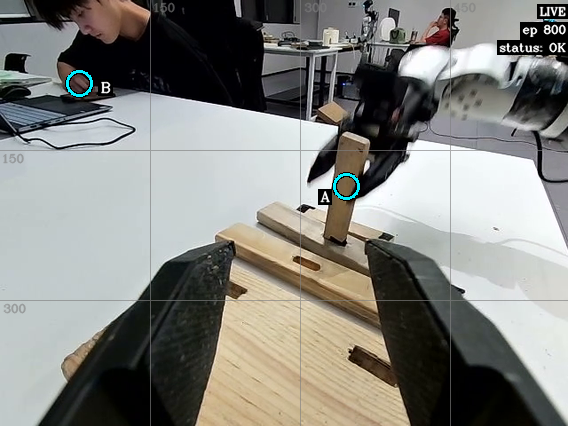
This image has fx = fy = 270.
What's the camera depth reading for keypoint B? roughly 83.7 cm
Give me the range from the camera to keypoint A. roughly 25.7 cm
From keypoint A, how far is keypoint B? roughly 101.1 cm
